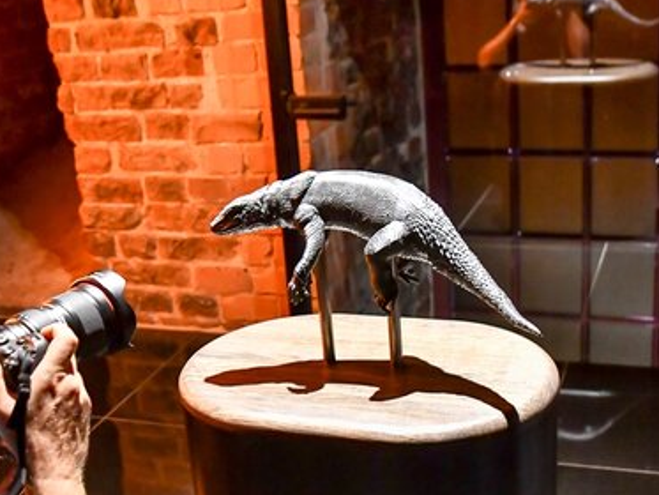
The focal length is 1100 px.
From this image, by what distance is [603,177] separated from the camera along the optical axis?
378 centimetres

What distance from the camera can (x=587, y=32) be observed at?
11.8 ft

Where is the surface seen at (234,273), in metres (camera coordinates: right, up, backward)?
(-0.31, -0.08, -3.55)

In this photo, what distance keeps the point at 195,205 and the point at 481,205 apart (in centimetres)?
106

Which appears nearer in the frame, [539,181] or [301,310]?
[301,310]

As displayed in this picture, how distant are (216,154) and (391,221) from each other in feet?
5.82

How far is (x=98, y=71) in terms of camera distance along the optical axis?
3.48 metres

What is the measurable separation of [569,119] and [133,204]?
4.82 feet

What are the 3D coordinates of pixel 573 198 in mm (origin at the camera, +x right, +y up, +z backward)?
(822, 162, -3841)

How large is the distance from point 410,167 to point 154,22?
1.09 m

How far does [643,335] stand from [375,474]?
8.43 ft

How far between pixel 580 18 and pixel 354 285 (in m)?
1.11

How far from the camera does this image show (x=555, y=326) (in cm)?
404

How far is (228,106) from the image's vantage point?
3.35 m

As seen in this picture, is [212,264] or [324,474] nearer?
[324,474]

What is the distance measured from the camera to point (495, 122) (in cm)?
385

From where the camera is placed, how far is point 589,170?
12.4ft

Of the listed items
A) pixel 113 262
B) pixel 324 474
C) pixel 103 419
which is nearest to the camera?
pixel 324 474

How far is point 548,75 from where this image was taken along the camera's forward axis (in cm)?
368

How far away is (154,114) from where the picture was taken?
11.3 feet

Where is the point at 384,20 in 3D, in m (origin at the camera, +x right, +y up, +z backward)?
(0.18, 0.74, -3.69)

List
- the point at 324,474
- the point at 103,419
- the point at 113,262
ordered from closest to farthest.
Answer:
the point at 324,474 < the point at 103,419 < the point at 113,262
